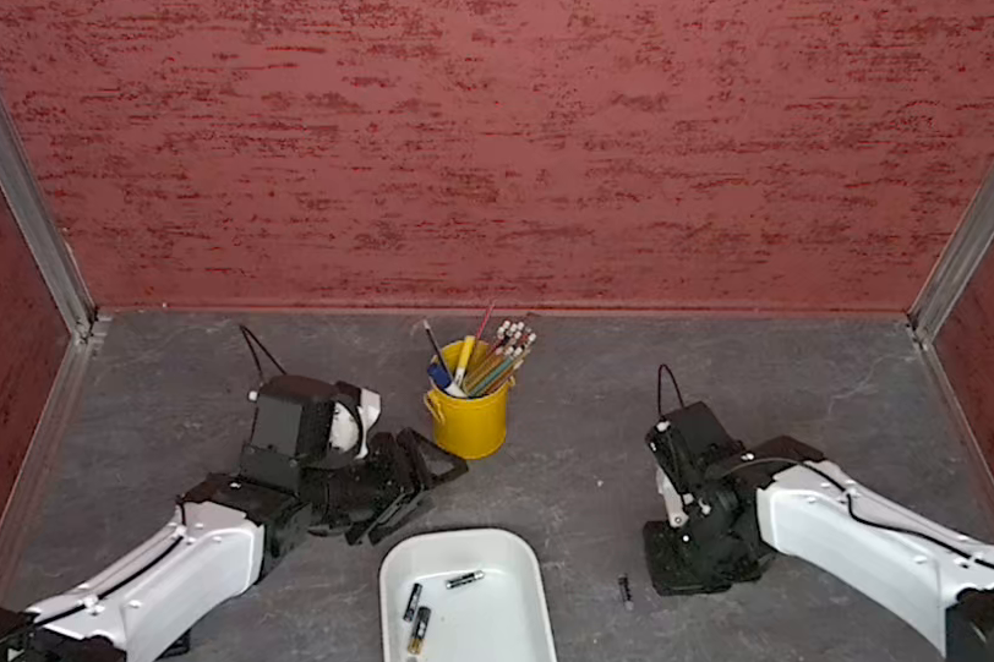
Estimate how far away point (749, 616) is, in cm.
95.5
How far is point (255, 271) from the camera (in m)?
1.224
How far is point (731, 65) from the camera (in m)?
0.981
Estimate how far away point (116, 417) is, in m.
1.124
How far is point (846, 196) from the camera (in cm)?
112.4
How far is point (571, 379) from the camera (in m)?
1.169
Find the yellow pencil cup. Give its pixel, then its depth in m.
(478, 425), 1.042 m
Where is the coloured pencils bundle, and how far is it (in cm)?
(487, 359), 98.5 cm
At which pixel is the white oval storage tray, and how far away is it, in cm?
(465, 617), 94.4 cm
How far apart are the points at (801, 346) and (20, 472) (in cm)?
103.8
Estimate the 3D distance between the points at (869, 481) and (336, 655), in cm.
66.2
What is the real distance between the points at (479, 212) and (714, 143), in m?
0.298
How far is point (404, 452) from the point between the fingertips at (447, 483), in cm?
9.4
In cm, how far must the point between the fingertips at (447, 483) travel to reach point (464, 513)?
17.4
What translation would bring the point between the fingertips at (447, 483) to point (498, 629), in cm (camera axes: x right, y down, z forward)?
5.3, 15.9, 5.8
